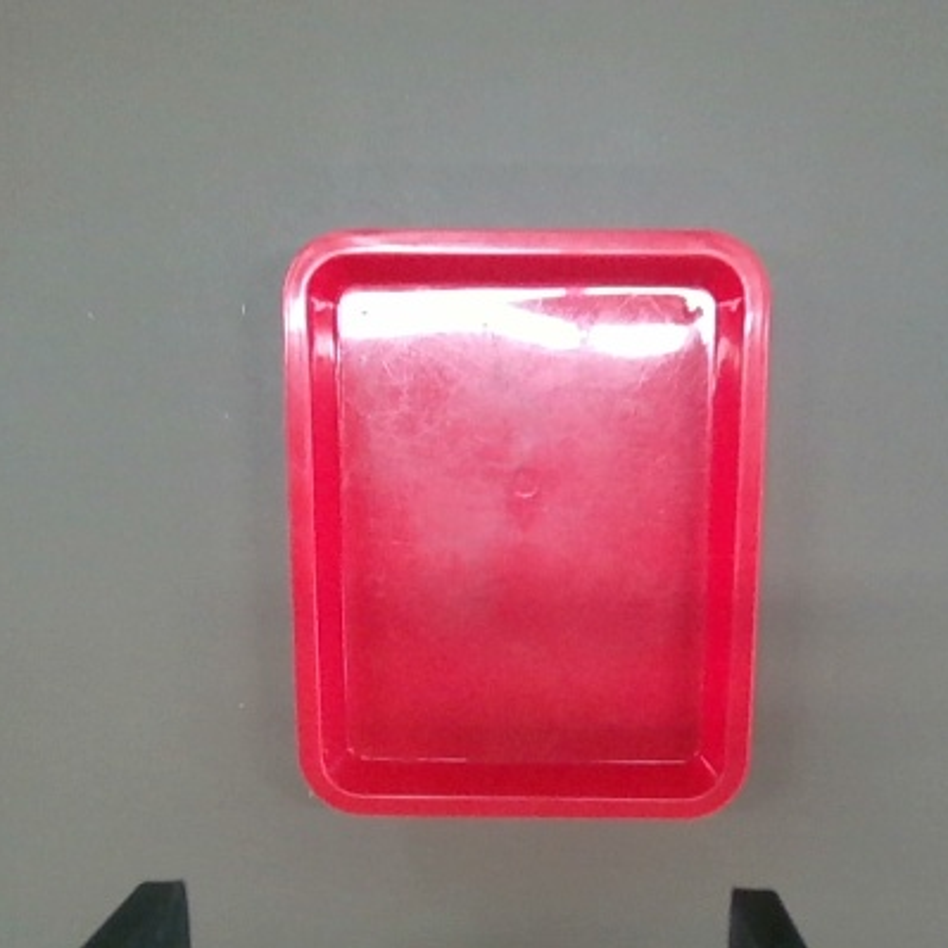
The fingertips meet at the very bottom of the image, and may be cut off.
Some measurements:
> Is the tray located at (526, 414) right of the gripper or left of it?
right
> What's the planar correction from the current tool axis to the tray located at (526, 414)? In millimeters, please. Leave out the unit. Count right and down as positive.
(13, -108)
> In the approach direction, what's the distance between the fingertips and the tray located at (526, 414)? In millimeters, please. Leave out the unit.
384
